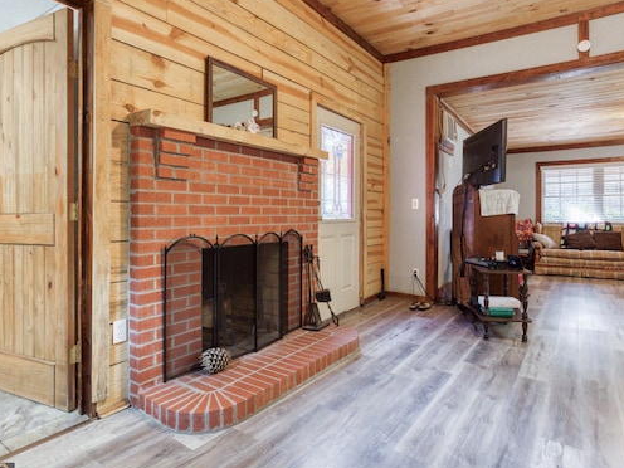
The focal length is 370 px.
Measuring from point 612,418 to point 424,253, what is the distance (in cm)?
247

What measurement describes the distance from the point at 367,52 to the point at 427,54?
687 millimetres

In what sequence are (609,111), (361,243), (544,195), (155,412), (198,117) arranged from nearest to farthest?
(155,412) → (198,117) → (361,243) → (609,111) → (544,195)

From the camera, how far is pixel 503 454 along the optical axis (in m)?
1.54

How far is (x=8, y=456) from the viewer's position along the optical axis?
164cm

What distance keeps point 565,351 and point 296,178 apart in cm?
240

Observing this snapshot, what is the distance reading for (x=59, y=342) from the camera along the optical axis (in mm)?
1931

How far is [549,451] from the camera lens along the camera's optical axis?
5.07 ft

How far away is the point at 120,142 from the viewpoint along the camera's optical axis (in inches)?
76.1

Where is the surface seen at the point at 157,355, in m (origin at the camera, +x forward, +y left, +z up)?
(2.01, 0.79, -0.63)

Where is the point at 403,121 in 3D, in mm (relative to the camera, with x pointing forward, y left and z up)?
(4301, -1092, 1341)

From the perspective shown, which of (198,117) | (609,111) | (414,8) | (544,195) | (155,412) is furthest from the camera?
(544,195)

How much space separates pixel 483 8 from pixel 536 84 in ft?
5.16

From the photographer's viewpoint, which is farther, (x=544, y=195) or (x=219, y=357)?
(x=544, y=195)

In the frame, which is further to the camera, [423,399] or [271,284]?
[271,284]

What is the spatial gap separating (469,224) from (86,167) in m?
3.24

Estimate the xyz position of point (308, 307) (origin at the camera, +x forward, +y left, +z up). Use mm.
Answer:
(3013, 15, -586)

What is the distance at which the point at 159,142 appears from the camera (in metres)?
1.94

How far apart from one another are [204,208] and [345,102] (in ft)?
6.95

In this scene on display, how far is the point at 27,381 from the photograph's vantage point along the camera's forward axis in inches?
82.9

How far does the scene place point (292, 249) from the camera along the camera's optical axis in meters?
2.86

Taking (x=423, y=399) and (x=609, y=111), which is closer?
(x=423, y=399)

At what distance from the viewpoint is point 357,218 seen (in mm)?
3924
